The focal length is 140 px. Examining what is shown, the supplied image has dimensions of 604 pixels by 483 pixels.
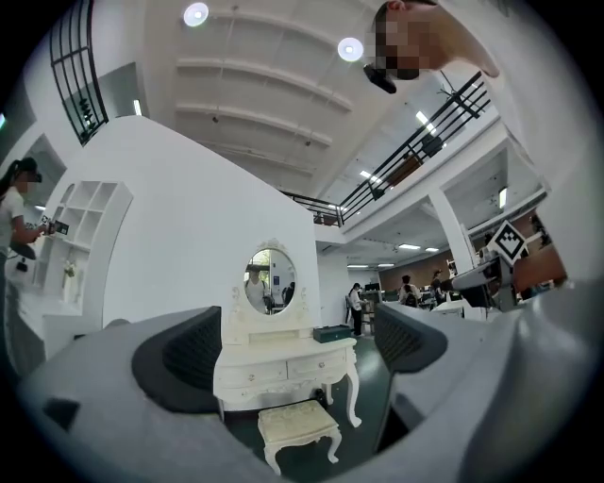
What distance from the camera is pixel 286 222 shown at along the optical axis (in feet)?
4.800

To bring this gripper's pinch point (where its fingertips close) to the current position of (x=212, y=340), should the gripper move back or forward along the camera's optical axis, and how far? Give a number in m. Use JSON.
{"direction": "back", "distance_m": 0.024}

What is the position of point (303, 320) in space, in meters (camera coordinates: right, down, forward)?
(0.014, 0.711, 1.136)

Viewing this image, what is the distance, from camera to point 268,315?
1.048 m

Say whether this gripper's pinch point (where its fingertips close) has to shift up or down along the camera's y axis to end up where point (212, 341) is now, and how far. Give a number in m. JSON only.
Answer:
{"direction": "down", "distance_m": 0.026}

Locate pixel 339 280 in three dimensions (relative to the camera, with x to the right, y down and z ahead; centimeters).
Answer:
(130.0, 146.4, 474.6)

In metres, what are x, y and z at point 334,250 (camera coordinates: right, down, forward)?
(1.104, 0.401, 4.719)

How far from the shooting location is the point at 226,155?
4.634 m

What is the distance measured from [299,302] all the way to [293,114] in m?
5.329

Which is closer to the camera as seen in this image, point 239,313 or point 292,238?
point 239,313

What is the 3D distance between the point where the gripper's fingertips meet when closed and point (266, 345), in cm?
100.2

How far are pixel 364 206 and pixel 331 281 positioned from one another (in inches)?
105.10

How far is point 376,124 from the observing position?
315.7 centimetres

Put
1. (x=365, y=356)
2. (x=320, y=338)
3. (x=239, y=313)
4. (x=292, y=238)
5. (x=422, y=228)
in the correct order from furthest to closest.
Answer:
(x=422, y=228) → (x=365, y=356) → (x=292, y=238) → (x=239, y=313) → (x=320, y=338)

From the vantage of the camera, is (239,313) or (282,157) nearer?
(239,313)

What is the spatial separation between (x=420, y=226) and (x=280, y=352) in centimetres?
484.7

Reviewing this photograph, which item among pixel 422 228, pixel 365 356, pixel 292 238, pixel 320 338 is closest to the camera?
pixel 320 338

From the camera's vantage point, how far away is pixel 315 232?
3516 millimetres

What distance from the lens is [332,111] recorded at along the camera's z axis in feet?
12.240

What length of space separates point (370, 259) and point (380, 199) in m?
3.757

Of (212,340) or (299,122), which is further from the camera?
(299,122)

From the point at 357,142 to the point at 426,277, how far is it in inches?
235.17

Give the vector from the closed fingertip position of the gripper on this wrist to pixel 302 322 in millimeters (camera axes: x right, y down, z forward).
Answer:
(-2, 672, 1019)

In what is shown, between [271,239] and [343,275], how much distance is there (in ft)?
13.878

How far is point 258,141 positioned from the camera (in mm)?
4435

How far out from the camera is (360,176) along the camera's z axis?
5.743 metres

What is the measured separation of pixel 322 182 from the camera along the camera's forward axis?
5.546 metres
